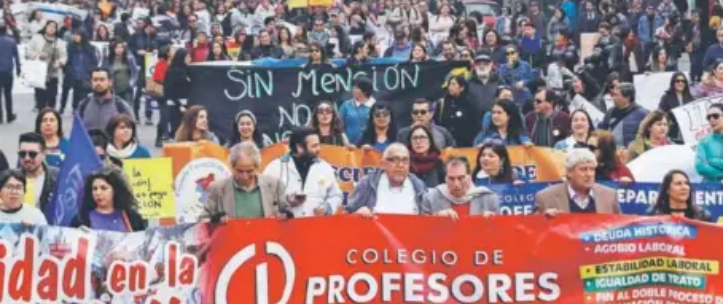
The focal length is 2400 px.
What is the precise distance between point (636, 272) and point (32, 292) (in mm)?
2845

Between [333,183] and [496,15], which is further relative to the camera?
[496,15]

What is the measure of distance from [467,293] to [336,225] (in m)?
0.70

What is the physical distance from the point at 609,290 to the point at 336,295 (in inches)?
50.6

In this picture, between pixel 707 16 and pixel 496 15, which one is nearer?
pixel 707 16

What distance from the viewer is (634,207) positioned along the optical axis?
14.1 metres

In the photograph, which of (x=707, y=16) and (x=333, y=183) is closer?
(x=333, y=183)

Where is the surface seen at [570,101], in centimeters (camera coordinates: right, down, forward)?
(183, -44, 2092)

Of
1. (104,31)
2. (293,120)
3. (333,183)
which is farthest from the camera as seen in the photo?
(104,31)

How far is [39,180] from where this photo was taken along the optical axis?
537 inches

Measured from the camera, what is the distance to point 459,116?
1982cm

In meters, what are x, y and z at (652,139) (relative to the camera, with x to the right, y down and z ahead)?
(2.00, -0.09, 16.48)

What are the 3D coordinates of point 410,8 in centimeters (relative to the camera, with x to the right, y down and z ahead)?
(88, -259, 4329)

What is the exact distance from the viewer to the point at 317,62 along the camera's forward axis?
2292cm

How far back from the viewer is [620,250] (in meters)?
11.3

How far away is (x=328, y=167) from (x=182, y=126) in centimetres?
341

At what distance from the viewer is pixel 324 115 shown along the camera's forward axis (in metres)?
17.1

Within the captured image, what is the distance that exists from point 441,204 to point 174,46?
58.1 ft

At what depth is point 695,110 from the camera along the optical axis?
61.2 feet

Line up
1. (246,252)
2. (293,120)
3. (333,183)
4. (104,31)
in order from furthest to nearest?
(104,31)
(293,120)
(333,183)
(246,252)

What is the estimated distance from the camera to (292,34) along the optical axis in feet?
106

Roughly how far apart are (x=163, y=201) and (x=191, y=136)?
173 centimetres

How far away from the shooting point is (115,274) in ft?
37.2
